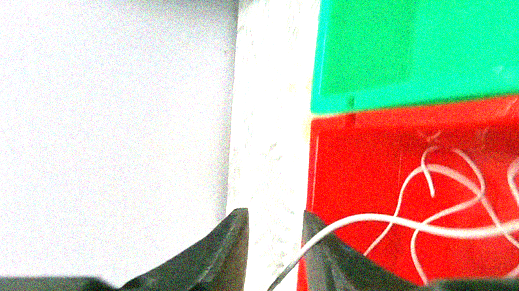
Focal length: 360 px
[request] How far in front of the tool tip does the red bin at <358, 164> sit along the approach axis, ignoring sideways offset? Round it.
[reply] About 0.07 m along the axis.
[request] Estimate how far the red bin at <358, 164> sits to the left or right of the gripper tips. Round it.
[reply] Best guess: 0.05 m right.
